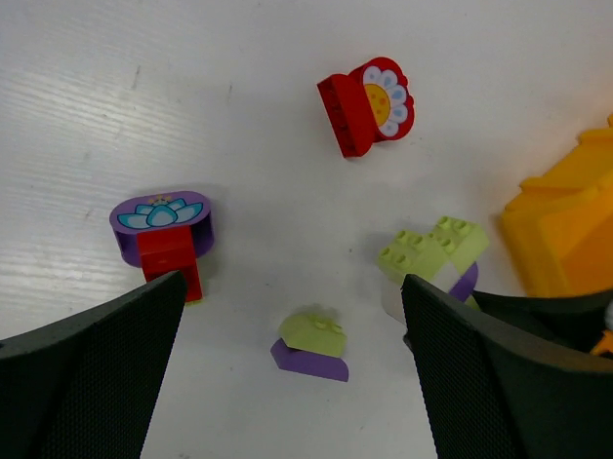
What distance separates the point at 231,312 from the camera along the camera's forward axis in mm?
311

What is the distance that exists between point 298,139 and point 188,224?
0.117m

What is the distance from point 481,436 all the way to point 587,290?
366 millimetres

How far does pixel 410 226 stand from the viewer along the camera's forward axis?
35.2 cm

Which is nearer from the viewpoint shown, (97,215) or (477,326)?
(477,326)

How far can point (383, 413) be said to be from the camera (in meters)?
0.374

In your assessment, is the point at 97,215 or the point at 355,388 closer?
the point at 97,215

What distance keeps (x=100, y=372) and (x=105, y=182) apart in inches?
8.36

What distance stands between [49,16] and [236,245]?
19.5cm

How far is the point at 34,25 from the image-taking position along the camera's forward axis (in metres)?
0.243

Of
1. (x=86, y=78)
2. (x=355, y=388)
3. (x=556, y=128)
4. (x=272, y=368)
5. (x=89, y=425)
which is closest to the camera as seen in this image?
(x=89, y=425)

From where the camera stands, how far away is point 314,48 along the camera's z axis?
0.301m

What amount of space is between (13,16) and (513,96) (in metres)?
0.406

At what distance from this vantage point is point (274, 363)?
32.9 centimetres

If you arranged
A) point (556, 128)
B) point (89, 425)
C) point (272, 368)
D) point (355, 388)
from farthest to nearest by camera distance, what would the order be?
1. point (556, 128)
2. point (355, 388)
3. point (272, 368)
4. point (89, 425)

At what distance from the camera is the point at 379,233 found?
13.50 inches

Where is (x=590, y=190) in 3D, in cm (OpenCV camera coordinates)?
(23.5, -3.2, 31.3)

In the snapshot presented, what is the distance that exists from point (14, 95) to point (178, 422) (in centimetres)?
26.7

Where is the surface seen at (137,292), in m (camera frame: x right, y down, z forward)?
(-0.053, 0.020, 0.119)

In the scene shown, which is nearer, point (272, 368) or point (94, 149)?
point (94, 149)

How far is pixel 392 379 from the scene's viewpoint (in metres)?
0.372

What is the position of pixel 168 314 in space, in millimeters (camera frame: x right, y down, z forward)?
(-48, 30, 133)

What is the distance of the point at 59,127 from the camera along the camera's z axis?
255 mm
